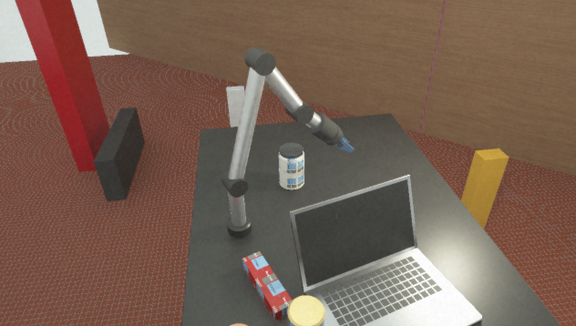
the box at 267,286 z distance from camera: 90.6 centimeters
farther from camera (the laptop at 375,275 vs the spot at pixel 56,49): the spot at pixel 56,49
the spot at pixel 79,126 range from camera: 258.9 centimeters
